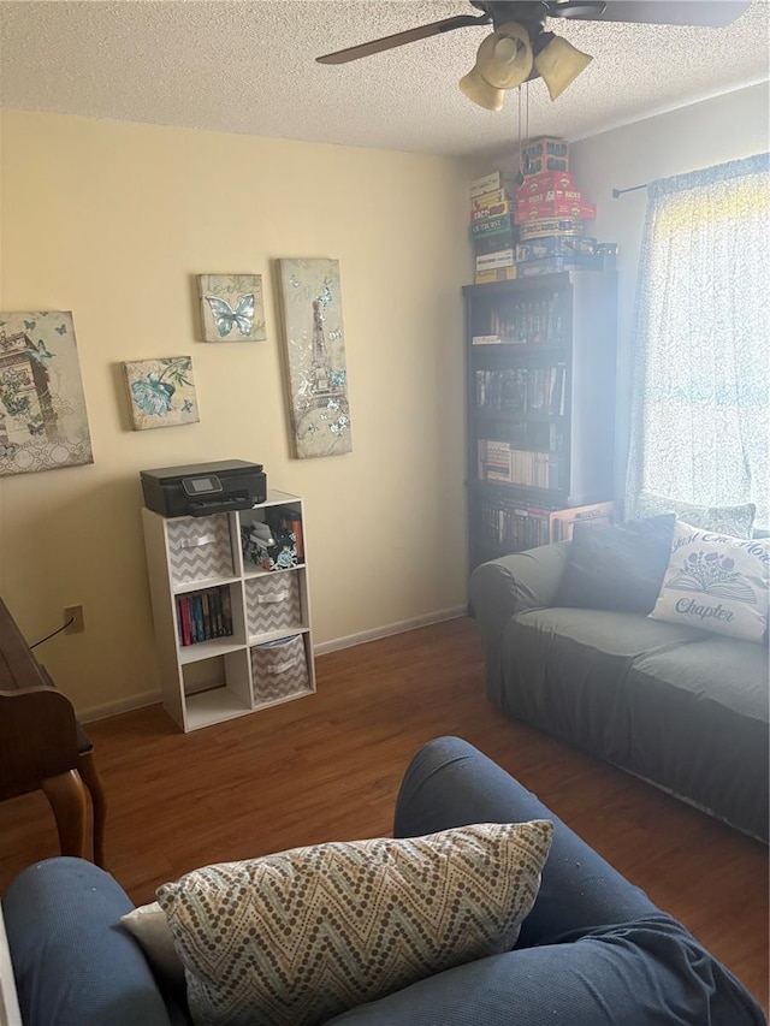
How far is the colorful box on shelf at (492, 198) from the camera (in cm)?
372.9
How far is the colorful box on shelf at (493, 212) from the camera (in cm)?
373.1
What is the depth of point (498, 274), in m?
3.780
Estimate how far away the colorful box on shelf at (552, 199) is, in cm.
345.5
